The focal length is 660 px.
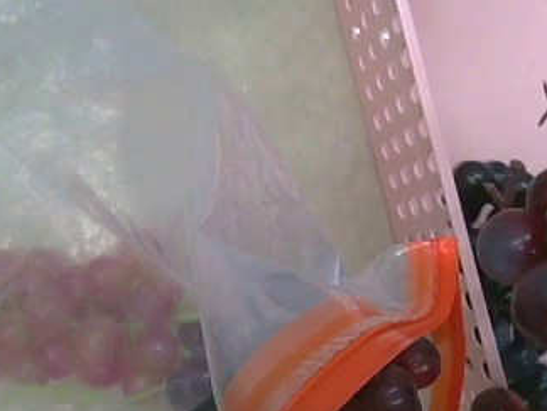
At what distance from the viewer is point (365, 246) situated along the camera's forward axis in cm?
33.2

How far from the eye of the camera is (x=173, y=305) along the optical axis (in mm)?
288

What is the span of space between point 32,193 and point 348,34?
6.72 inches

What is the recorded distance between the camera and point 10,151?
0.974 feet

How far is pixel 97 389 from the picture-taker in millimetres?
282

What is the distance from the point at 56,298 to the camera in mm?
282

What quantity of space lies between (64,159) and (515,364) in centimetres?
21.1

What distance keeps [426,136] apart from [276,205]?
0.265 feet

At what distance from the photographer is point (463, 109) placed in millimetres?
351

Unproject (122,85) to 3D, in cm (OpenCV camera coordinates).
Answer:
(-7.0, -5.5, 31.2)

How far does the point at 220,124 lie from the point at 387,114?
80mm

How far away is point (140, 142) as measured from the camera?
30.8 cm

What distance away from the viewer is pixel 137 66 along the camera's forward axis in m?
0.32

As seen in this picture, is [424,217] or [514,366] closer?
[514,366]

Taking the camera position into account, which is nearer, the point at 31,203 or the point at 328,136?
the point at 31,203

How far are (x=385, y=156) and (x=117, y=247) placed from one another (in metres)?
0.14

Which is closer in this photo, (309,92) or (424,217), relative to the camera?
(424,217)

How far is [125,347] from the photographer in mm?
283

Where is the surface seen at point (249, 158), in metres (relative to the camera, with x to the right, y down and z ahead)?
(-0.012, -0.023, 0.322)

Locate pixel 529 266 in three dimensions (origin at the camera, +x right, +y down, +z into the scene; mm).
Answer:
(67, 16, 168)

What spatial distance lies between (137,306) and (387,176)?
0.14 meters

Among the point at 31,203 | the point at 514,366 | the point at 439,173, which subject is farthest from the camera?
the point at 31,203

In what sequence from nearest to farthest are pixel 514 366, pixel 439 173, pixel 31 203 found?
pixel 514 366
pixel 439 173
pixel 31 203
